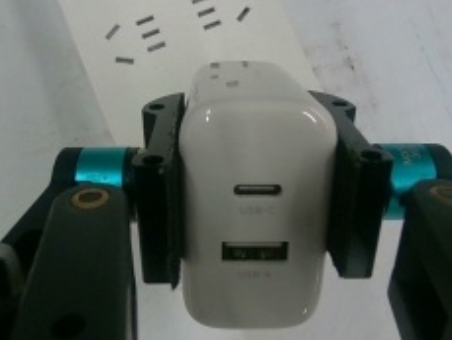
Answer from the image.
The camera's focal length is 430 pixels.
Give your best guess for how wide the white wall charger seen at [258, 138] is. [metres]
0.03 metres
What is the maximum extent of the white wall charger seen at [258, 138]?
(1) 0.03 metres
(2) 0.06 metres
2
